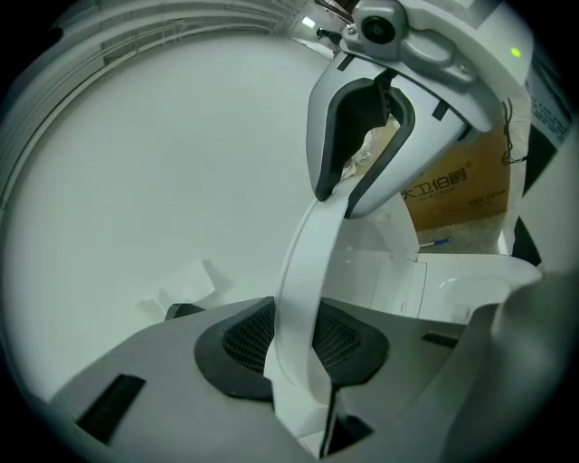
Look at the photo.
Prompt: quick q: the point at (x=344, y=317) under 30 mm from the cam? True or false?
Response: False.

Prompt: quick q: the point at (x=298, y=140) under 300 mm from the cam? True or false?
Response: False.

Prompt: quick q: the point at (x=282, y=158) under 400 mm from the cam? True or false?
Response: False.

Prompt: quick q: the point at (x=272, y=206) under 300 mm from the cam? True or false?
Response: False.

